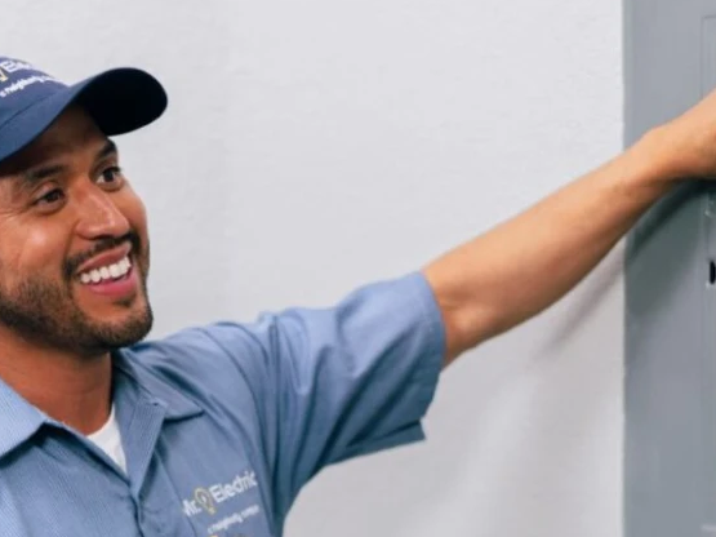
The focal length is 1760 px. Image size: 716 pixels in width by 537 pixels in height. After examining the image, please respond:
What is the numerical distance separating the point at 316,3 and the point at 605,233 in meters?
0.45

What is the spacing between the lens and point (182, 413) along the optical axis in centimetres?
152

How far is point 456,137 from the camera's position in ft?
5.46

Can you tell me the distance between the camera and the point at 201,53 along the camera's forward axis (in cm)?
185

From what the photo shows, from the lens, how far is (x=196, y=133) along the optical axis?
72.7 inches

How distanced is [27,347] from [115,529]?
0.60ft

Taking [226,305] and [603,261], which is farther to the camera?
[226,305]

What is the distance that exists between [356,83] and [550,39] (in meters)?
0.24

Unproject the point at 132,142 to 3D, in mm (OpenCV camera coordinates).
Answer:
(-231, -128, 1809)

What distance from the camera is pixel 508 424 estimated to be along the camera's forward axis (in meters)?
1.64

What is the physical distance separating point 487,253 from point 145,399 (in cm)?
32

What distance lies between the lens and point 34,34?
1.73 m

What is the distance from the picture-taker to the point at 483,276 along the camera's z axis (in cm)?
153

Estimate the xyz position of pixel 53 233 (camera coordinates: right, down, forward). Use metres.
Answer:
(-0.25, -0.03, 1.46)

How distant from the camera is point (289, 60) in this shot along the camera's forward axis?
180 centimetres

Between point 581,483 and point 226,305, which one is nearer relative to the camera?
point 581,483

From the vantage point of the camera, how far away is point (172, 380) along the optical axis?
1563 mm

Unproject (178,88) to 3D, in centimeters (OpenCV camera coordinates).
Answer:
(-19, -19, 184)

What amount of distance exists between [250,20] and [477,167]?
0.33 meters

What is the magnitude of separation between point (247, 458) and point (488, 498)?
26 centimetres

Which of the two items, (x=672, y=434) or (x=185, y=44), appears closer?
(x=672, y=434)
